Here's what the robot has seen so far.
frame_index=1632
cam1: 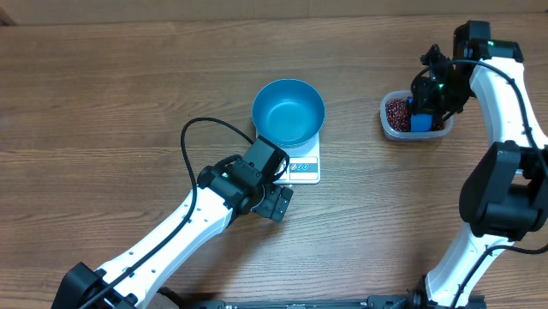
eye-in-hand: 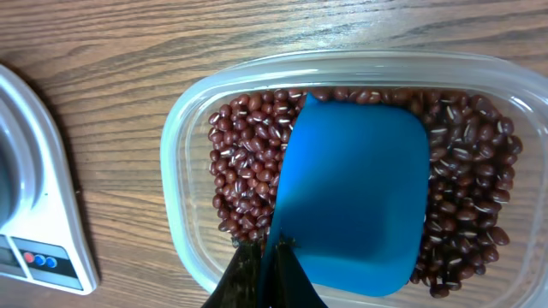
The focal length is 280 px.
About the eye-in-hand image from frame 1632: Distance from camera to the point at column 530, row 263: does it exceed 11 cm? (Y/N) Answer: Y
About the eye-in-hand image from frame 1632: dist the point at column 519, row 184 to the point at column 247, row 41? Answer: roughly 17.9 cm
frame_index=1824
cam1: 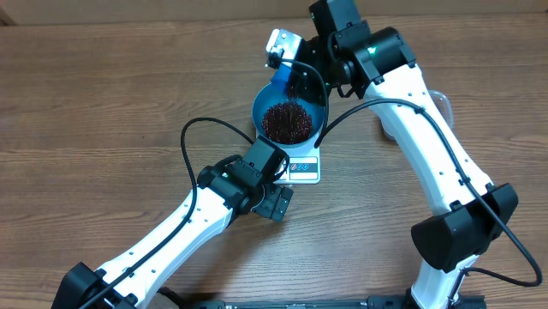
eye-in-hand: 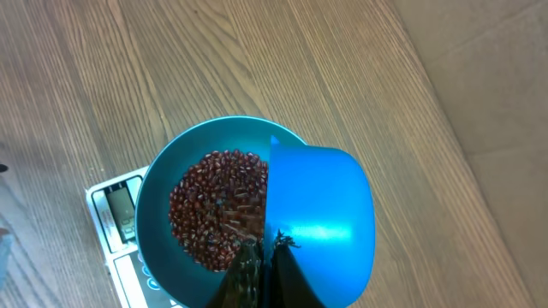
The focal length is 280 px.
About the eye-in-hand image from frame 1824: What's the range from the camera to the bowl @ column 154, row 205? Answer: About 24.7 cm.
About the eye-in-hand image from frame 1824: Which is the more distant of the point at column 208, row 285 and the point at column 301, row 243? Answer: The point at column 208, row 285 is farther.
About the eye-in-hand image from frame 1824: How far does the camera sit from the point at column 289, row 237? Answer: The depth is 9.4 cm.
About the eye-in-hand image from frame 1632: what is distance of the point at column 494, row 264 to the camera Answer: Approximately 16.9 cm.
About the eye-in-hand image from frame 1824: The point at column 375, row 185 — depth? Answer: 37.2 cm, roughly.
